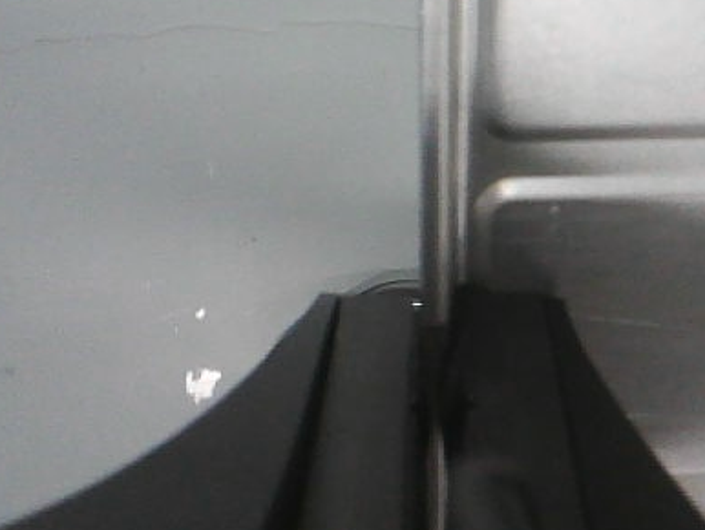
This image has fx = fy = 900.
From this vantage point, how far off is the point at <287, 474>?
From the viewpoint of this photo, the point at <287, 474> is 0.082 m away.
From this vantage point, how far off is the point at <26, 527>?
From the viewpoint of this photo, the point at <26, 527> is 0.069 m away.
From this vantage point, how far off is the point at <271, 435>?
From the viewpoint of this photo, the point at <271, 435> is 0.086 m away.
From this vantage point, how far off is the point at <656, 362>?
From the viewpoint of this photo, the point at <656, 362> is 0.135 m away.
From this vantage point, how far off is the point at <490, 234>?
From the viewpoint of this photo, the point at <490, 234> is 0.112 m away.
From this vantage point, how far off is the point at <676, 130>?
From the viewpoint of this photo, the point at <676, 130> is 0.114 m away.
